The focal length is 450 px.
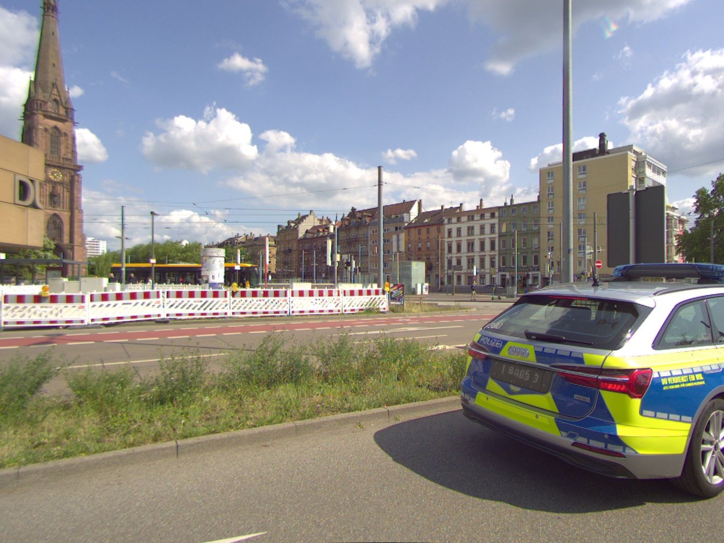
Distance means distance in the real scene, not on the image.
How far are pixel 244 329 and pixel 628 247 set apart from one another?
972 cm

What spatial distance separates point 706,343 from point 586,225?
82.4 meters

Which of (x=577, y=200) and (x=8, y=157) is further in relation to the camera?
(x=577, y=200)

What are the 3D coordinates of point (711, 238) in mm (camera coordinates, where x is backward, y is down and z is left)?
(-67093, -5012, -54850)

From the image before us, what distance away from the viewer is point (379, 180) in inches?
907

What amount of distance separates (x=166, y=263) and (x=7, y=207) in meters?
17.0

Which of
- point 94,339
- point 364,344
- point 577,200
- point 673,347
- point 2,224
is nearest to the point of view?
point 673,347

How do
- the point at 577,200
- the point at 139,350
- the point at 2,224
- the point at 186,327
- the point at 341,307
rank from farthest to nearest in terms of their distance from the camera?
the point at 577,200 → the point at 2,224 → the point at 341,307 → the point at 186,327 → the point at 139,350

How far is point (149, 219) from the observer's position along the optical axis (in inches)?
916

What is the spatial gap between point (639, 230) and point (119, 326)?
13.8 meters

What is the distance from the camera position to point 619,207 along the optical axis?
9.41 meters

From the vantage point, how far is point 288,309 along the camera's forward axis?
56.5ft

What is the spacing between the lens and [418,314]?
676 inches

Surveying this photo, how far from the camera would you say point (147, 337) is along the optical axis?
1114 cm

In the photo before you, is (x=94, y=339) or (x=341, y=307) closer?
(x=94, y=339)

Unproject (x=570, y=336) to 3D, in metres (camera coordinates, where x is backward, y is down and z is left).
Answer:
(-3.37, 0.49, -1.62)

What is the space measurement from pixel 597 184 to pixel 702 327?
81.7m

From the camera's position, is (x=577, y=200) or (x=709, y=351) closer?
(x=709, y=351)

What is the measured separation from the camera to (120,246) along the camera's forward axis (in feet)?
118

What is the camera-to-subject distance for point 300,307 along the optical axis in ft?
56.8

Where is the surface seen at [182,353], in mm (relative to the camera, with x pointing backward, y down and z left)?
(-9118, 1585, 3588)

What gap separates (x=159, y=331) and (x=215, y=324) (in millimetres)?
1906

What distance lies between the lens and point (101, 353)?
8997 mm
